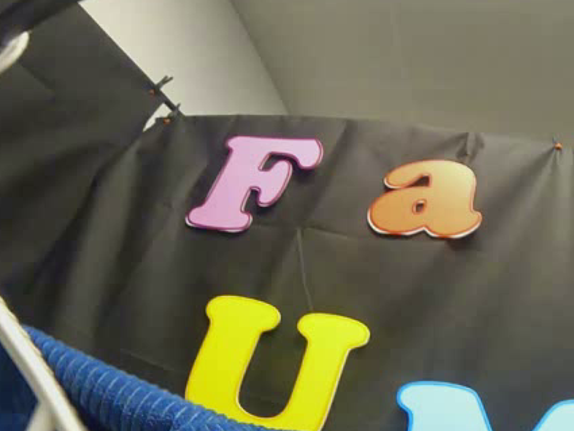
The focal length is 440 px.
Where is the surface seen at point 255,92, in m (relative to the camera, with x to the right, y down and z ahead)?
(-0.193, -0.794, 2.377)

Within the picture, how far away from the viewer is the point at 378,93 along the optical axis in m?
2.446

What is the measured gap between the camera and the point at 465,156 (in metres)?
0.940

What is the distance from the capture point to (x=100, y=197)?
1.095 meters

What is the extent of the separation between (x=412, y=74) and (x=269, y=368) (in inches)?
80.64

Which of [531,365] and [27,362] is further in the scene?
[531,365]

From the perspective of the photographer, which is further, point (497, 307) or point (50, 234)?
point (50, 234)

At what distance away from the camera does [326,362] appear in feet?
2.289

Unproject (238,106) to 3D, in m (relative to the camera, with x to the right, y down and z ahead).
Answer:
(-0.267, -0.659, 2.226)

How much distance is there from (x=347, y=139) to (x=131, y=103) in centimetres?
72.6

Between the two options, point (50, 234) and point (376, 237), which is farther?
point (50, 234)

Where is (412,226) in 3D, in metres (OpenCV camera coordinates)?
(0.251, 0.020, 0.848)

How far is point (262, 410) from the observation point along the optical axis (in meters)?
0.668

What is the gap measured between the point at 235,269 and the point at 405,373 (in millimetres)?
438

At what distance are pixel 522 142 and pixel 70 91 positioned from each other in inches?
48.05

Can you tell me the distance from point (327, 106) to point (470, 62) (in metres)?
0.965

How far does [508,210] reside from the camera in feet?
2.600

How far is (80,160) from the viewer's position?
1141 mm

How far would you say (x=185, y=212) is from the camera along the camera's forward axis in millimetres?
1058

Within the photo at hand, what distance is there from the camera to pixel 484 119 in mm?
2284

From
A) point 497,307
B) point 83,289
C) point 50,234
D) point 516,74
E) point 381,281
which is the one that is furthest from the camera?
point 516,74

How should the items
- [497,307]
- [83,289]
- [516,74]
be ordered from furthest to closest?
[516,74] → [83,289] → [497,307]

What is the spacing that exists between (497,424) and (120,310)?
782 millimetres
